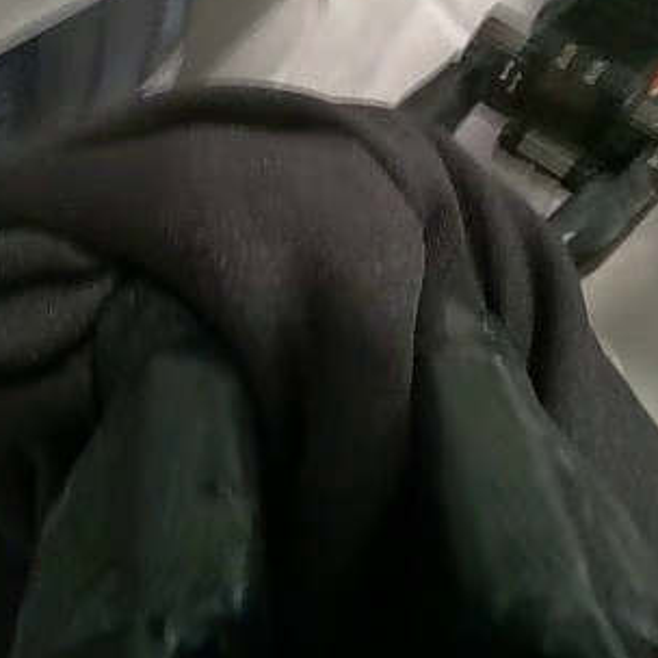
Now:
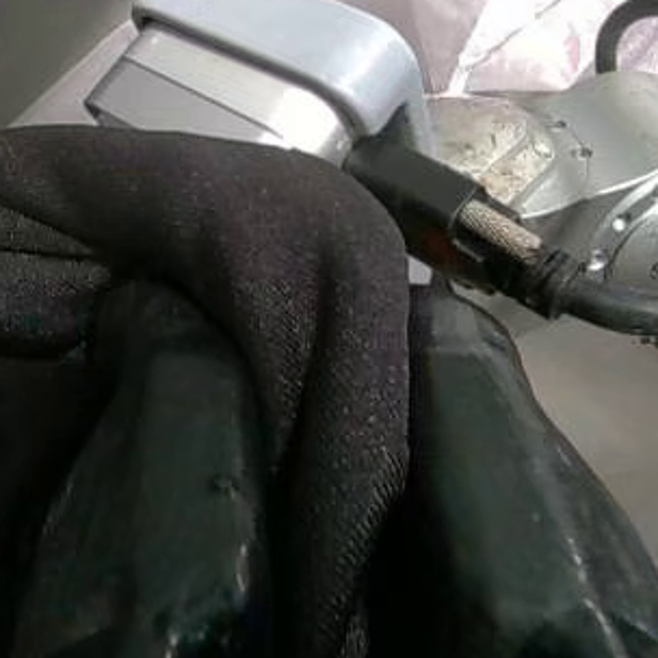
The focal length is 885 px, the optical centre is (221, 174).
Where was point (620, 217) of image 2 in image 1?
moved
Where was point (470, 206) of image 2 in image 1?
moved
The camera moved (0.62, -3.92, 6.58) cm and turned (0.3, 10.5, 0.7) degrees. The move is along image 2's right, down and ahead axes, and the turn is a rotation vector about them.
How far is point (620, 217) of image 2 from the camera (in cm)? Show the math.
Match in image 1: it moved, so can't triangulate
Depth ≈ 19.3 cm
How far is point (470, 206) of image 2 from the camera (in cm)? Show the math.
Match in image 1: it moved, so can't triangulate
Depth ≈ 11.3 cm
